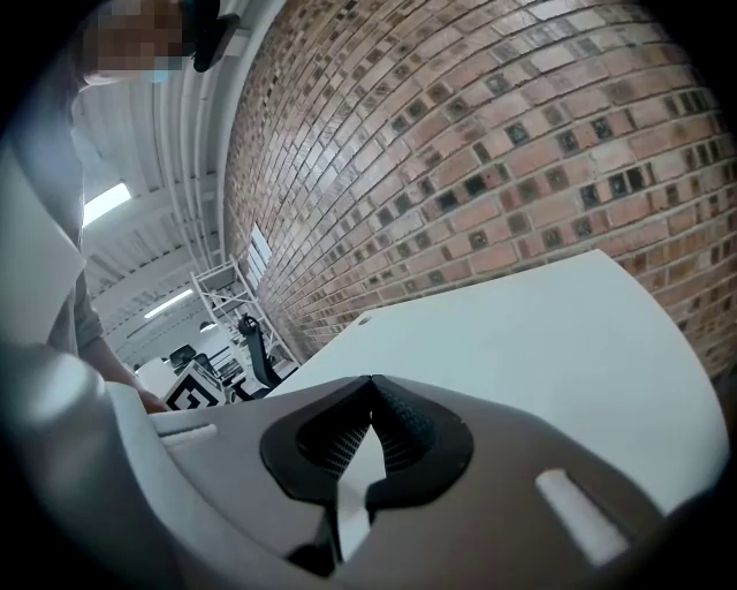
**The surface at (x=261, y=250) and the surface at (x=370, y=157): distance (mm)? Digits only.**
1242

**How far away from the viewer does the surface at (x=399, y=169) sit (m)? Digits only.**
0.418

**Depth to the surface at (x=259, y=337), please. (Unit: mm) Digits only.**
1238

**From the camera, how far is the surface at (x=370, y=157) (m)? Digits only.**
0.443

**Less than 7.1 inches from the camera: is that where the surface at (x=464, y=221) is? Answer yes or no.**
no

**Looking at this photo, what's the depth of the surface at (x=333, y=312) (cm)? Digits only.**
99.6

